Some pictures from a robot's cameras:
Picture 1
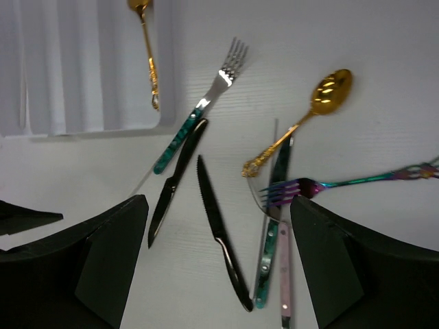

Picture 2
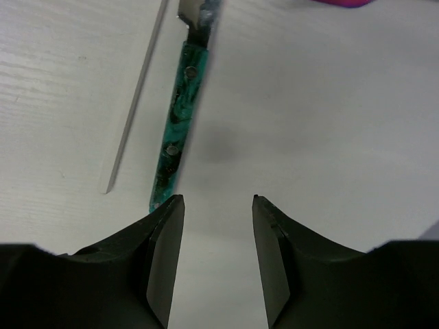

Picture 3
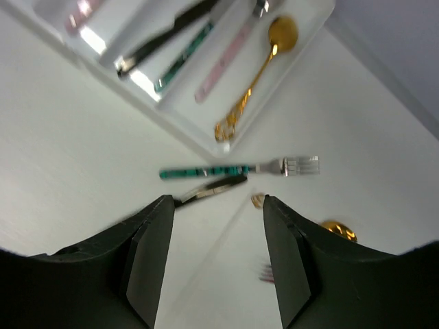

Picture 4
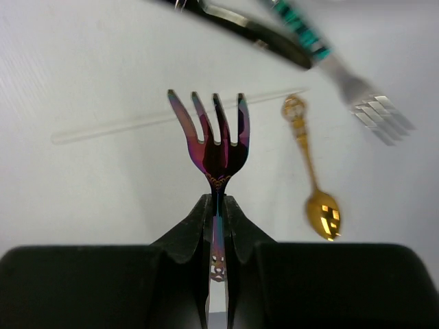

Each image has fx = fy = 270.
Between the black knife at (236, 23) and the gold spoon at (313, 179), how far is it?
approx. 17.2 centimetres
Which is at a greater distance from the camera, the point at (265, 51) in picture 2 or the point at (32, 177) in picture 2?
the point at (32, 177) in picture 2
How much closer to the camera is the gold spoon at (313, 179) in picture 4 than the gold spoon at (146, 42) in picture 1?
9.1 centimetres
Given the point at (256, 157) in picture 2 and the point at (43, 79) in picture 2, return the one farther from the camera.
the point at (256, 157) in picture 2
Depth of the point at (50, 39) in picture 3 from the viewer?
approx. 30.9 centimetres
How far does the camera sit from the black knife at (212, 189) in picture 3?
approx. 35.3 centimetres
